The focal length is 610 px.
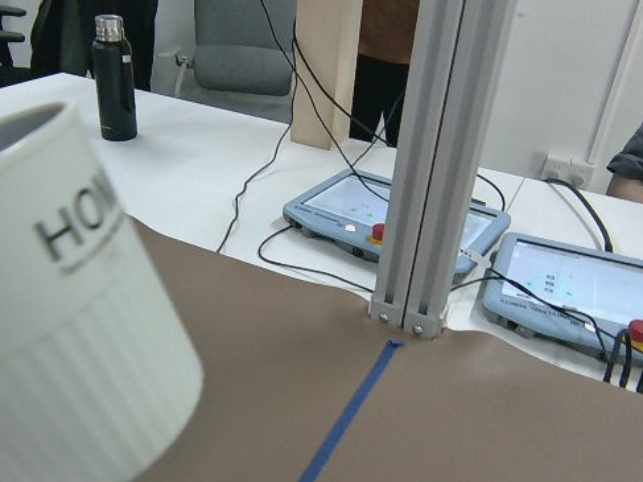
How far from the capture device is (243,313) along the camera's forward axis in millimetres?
572

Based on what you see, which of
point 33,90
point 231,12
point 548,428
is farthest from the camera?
point 231,12

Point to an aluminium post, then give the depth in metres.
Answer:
[432, 149], 0.479 metres

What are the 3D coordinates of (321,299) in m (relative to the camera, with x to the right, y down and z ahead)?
(0.000, 0.058, 0.602)

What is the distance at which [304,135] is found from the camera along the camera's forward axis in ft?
4.120

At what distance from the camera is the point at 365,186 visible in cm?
103.1

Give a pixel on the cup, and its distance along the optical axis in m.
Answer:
[21, 334], 0.130 m

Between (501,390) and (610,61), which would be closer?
(501,390)

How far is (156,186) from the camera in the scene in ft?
3.421

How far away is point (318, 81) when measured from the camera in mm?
1202

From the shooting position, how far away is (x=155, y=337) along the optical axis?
0.162 metres

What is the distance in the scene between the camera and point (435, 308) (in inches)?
21.30

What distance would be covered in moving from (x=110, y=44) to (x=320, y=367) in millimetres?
860

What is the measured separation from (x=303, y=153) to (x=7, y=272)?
111.2 cm

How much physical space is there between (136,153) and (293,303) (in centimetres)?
69.1

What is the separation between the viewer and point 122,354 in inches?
5.90

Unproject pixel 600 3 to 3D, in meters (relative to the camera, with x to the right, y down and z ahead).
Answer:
(0.927, -0.791, 2.097)

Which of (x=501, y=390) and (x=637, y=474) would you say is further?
(x=501, y=390)

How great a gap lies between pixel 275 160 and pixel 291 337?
68.0cm
